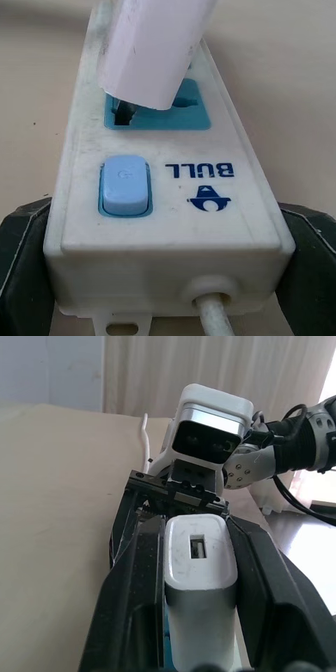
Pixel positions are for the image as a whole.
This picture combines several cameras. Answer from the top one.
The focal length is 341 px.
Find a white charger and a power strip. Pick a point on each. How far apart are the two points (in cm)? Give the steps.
White charger: at (154, 33), depth ≈ 8.2 cm
Power strip: at (164, 198), depth ≈ 8.2 cm
Difference in the image plane ≈ 4.0 cm
Depth difference = 8.2 − 8.2 = 0.0 cm
Distance = √(difference in the image plane² + depth difference²) = √(4.0² + 0.0²) = 4.0 cm
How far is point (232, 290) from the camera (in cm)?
7.8
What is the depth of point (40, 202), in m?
0.09
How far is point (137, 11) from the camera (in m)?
0.08
